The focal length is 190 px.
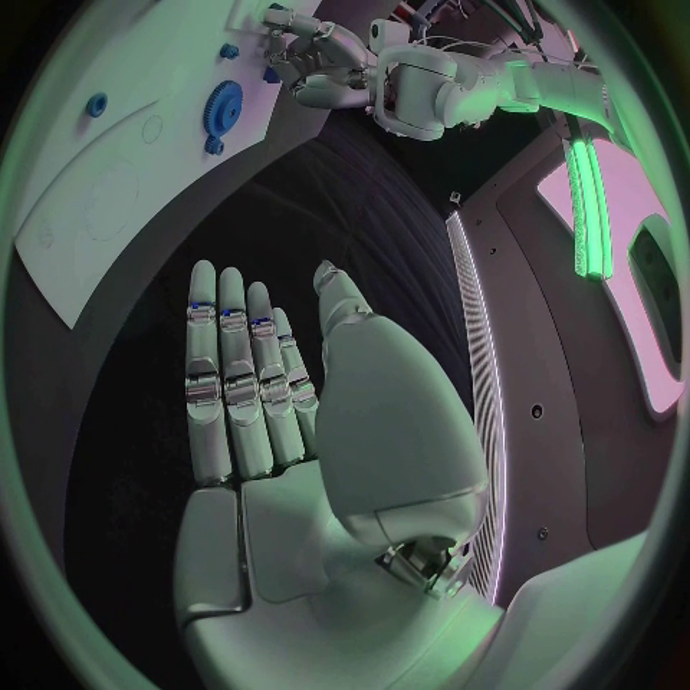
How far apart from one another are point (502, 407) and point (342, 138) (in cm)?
210.1

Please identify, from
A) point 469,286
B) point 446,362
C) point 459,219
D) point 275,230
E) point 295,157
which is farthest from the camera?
point 459,219

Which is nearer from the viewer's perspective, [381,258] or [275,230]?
[275,230]

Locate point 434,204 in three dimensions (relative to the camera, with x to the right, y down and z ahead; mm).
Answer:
(1271, -1505, 2133)

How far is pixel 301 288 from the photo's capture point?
69.5 centimetres

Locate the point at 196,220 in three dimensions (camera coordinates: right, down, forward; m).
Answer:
(-0.238, -0.166, 0.243)

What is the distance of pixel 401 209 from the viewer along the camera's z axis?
1.413 metres

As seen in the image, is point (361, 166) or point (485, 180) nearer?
point (361, 166)

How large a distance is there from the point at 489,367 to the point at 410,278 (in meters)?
0.866

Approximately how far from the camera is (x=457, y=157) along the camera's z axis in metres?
1.771

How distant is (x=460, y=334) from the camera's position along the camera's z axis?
1403 millimetres

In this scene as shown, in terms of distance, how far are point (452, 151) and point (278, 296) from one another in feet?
8.974

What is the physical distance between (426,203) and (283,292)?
211.5 centimetres

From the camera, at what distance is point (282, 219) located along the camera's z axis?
2.343ft

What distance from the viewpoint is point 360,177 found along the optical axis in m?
1.188

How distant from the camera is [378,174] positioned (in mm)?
1391

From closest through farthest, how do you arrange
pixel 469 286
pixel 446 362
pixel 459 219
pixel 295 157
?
pixel 295 157 → pixel 446 362 → pixel 469 286 → pixel 459 219

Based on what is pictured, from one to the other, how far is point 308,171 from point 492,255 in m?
1.797

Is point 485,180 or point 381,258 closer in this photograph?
point 381,258

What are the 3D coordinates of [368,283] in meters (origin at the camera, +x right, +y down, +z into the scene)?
(0.142, -0.241, 0.917)

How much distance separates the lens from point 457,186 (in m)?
2.016

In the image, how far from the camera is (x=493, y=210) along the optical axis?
5.230 ft

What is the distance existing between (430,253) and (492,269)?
68.5cm
